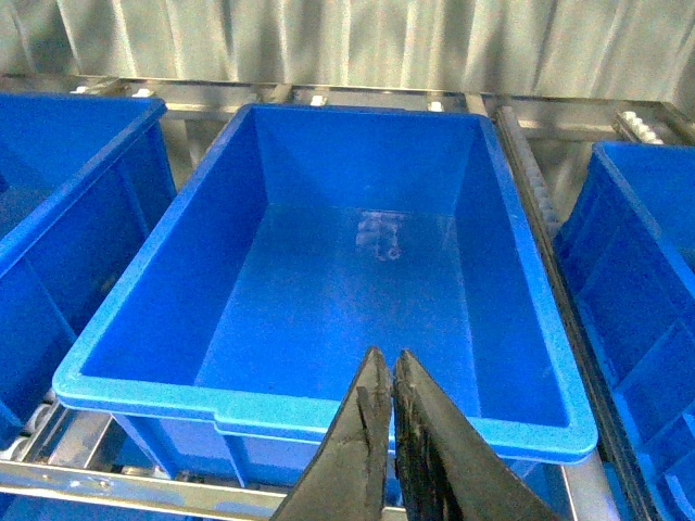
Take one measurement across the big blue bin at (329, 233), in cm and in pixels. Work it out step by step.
Physical size: about 37.5 cm
Opposite edges: (100, 308), (545, 274)
Apparent size = sqrt((545 - 100)^2 + (308 - 274)^2) = 446 px
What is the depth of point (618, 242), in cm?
46.0
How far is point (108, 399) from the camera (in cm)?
27.3
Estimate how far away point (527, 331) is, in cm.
36.2
